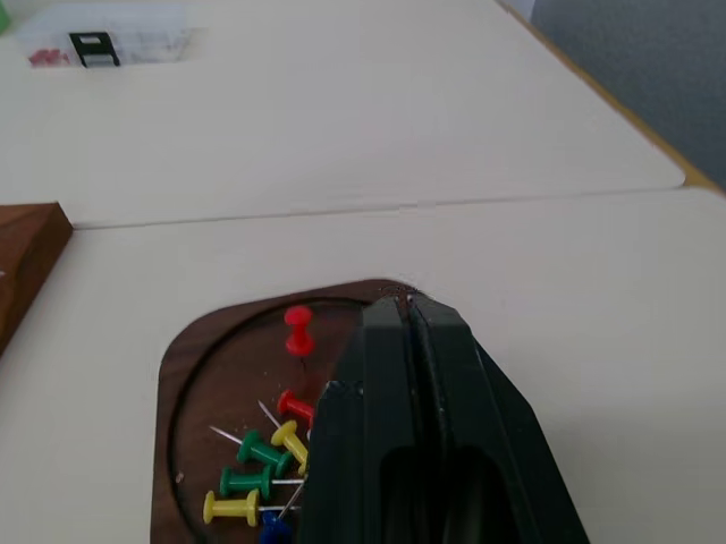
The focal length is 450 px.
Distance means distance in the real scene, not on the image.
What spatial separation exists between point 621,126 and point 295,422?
300 millimetres

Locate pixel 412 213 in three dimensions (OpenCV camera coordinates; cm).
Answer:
(3.0, -3.0, 23.5)

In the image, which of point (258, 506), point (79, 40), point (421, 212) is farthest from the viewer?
point (79, 40)

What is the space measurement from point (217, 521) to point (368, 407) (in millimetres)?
97

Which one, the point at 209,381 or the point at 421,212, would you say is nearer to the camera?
the point at 209,381

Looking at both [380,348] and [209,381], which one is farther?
[209,381]

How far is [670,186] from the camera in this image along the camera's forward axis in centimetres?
25.5

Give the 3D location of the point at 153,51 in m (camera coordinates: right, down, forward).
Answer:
(-0.171, -0.186, 0.372)

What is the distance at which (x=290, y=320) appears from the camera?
0.484ft

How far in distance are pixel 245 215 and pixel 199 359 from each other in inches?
3.75

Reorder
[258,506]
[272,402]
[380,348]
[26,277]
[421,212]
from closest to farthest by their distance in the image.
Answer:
[380,348], [258,506], [272,402], [26,277], [421,212]

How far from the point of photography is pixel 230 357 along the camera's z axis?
16.3 cm

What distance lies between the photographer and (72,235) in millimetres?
221

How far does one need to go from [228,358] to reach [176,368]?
0.059 feet

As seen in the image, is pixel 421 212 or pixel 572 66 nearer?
pixel 421 212

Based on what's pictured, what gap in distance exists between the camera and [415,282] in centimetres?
19.7

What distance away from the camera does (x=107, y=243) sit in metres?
0.216

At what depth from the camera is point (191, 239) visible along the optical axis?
0.718 ft

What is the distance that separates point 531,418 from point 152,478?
5.03 inches

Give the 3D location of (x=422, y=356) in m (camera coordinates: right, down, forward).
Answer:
(0.011, 0.014, 0.070)

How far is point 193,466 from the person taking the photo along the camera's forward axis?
0.138 meters

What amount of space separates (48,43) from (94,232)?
251 millimetres

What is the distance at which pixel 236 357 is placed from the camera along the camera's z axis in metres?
0.163
